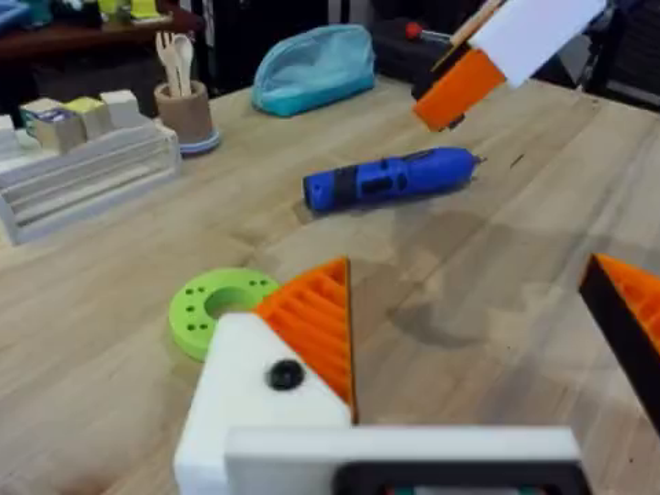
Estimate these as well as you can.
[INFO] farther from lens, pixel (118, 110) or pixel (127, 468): pixel (118, 110)
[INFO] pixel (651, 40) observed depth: 147.8 centimeters
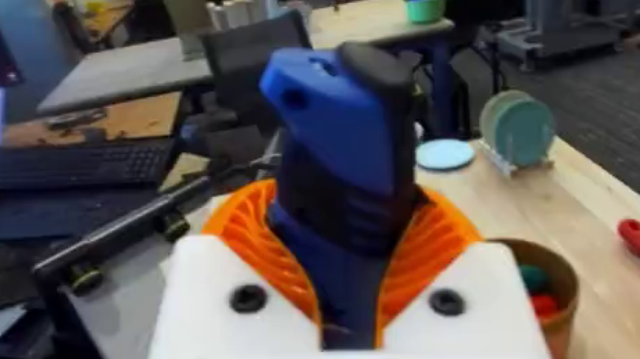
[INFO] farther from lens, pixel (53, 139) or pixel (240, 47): pixel (240, 47)
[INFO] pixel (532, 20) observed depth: 406.3 centimeters
